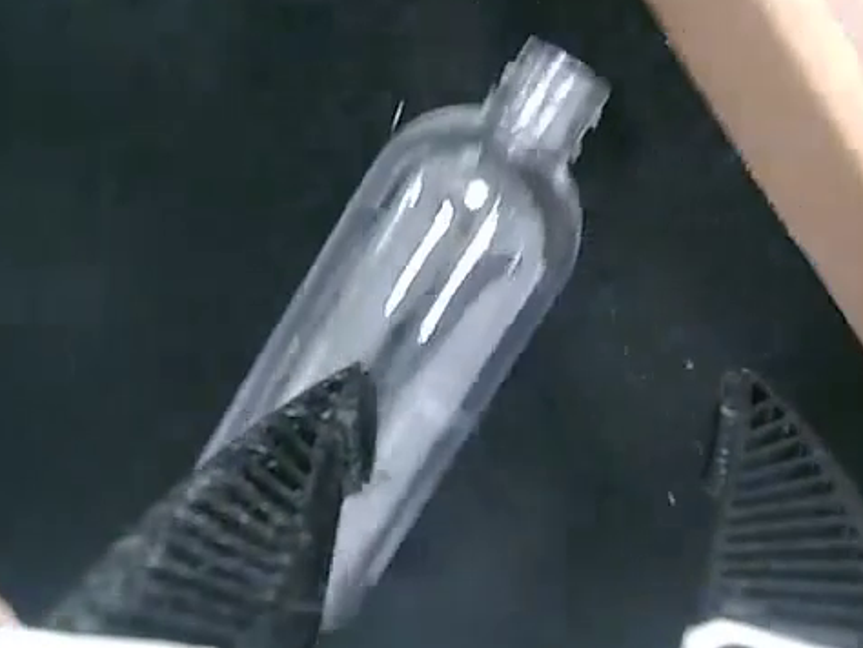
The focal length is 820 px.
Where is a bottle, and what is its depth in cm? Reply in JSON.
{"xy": [446, 257], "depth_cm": 17.4}
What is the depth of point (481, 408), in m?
0.185
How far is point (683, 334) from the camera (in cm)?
18.2
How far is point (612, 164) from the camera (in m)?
0.175
